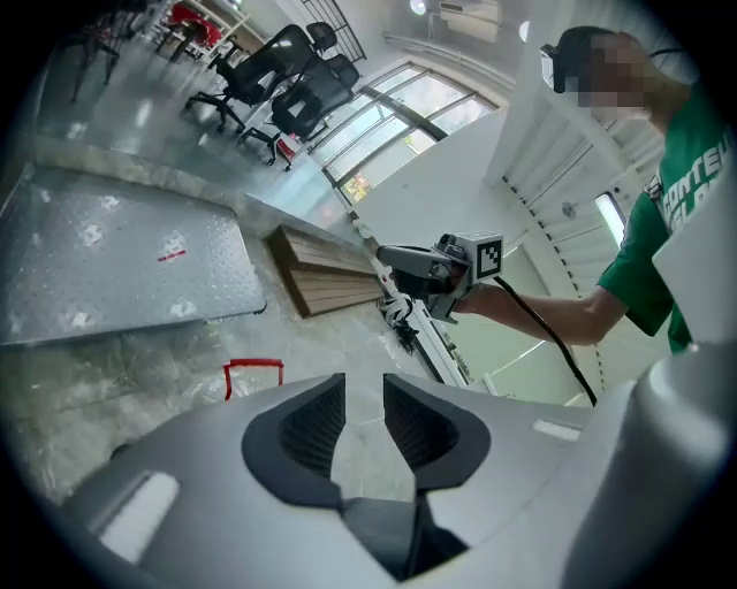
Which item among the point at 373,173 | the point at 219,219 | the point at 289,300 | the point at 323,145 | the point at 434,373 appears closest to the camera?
the point at 219,219

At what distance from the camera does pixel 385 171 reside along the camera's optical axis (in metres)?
3.322

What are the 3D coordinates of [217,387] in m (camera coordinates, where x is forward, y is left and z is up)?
(0.480, 0.561, -0.349)

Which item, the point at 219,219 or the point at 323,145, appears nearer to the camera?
the point at 219,219

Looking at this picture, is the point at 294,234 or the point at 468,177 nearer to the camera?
the point at 294,234

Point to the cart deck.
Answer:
[114, 264]

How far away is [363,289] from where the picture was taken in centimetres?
211.7

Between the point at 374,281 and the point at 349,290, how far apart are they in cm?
102.9

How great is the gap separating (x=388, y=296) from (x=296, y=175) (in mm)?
2197

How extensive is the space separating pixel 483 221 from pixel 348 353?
2877mm

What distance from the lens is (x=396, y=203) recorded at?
9.667ft

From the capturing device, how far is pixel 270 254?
45.75 inches

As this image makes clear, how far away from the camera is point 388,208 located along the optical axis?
300.4 cm

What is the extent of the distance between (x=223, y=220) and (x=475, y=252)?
1042 mm

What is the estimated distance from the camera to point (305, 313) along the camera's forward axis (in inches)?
43.28

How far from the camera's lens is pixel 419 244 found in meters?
2.855

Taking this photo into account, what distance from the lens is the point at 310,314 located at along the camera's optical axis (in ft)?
3.591

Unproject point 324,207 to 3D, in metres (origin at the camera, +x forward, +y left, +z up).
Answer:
(1.978, 0.540, 1.056)
